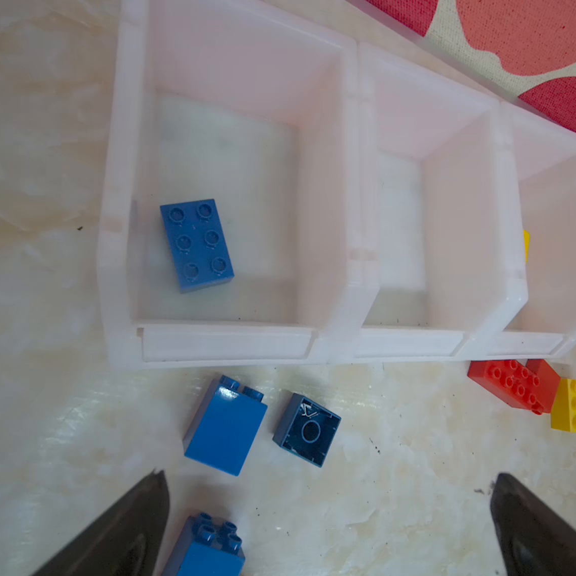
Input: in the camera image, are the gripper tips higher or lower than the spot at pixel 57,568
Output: higher
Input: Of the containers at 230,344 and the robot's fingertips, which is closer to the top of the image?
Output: the containers at 230,344
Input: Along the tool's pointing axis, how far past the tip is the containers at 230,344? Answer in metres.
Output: 0.091 metres
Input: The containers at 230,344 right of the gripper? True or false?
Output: false
